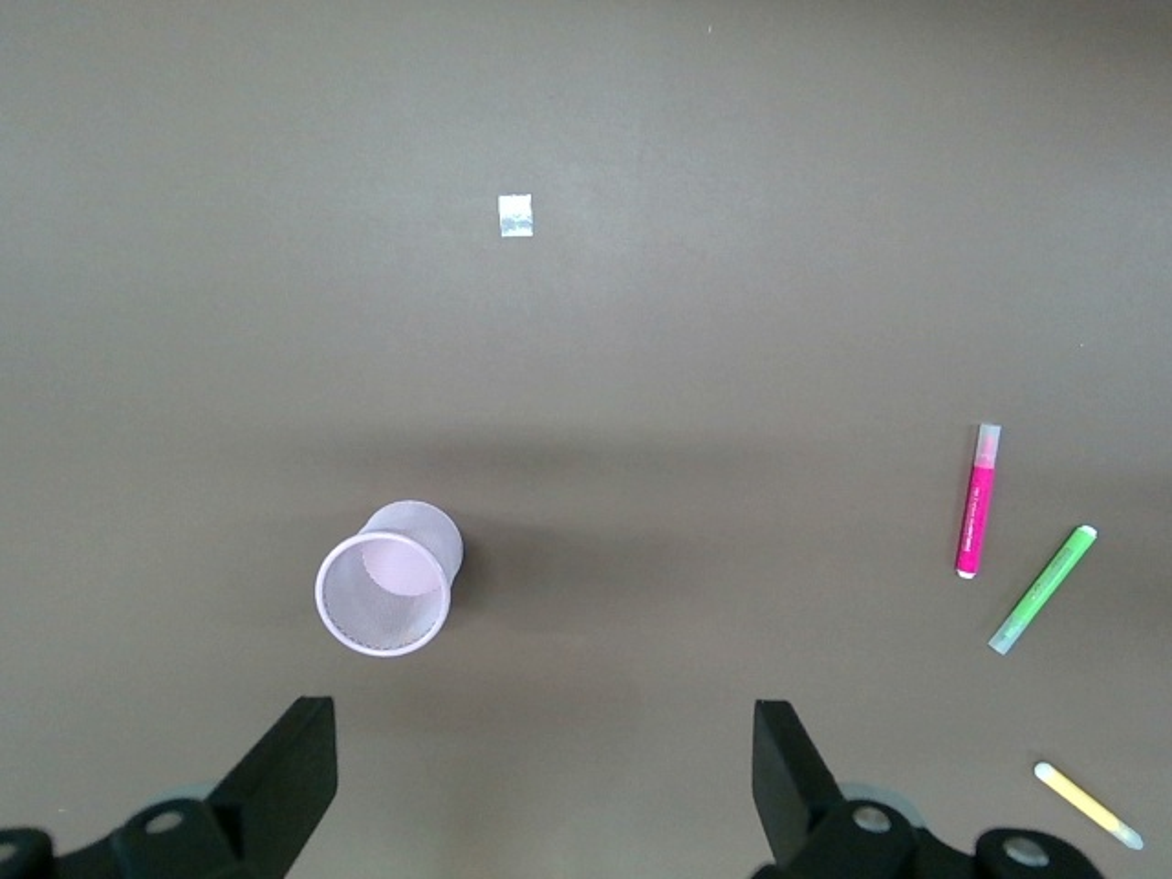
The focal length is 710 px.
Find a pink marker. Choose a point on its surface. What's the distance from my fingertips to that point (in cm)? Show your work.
Where the fingertips would meet: at (547, 715), depth ~ 16.4 cm
Pink marker: at (976, 500), depth ~ 58.6 cm
Forward = object depth - fingertip depth = 58.6 - 16.4 = 42.2 cm
Right of the fingertips ~ 33.0 cm
Down from the fingertips ~ -1.8 cm
Distance = sqrt(forward**2 + right**2 + down**2) = sqrt(42.2**2 + 33.0**2 + (-1.8)**2) = 53.6 cm
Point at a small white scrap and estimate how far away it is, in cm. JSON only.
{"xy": [517, 218], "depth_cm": 53.2}
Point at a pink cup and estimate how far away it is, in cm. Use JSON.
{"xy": [389, 579], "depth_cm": 57.7}
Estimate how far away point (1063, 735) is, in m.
0.645
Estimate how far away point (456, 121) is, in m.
0.516
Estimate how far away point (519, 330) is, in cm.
54.9
